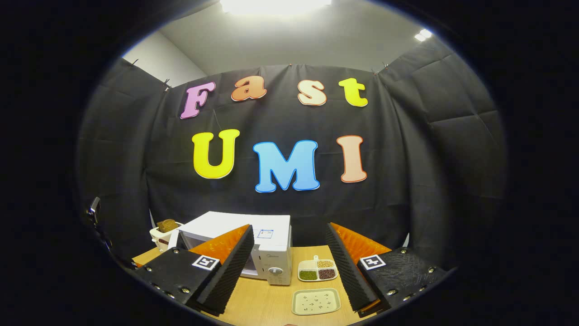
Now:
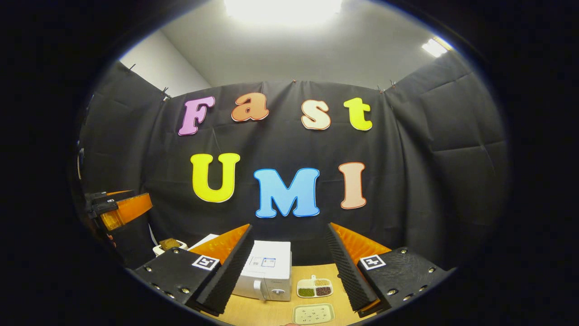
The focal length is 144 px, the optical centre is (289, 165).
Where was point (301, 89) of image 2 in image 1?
[297, 71]
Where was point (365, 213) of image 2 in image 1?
[367, 187]
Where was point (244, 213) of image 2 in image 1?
[243, 188]
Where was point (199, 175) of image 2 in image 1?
[200, 153]
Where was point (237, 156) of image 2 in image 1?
[236, 132]
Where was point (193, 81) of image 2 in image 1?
[192, 74]
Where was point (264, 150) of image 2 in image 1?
[263, 125]
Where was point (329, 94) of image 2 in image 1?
[324, 75]
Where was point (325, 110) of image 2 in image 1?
[321, 89]
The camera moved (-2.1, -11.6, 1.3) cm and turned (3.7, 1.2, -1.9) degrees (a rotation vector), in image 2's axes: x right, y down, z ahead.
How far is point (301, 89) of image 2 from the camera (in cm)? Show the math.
Same point in image 1: (297, 71)
Lens distortion: too large to triangulate
Depth by eye ≈ 86.0 cm
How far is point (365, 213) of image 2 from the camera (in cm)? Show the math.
Same point in image 1: (367, 187)
Lens distortion: too large to triangulate
Depth by eye ≈ 74.4 cm
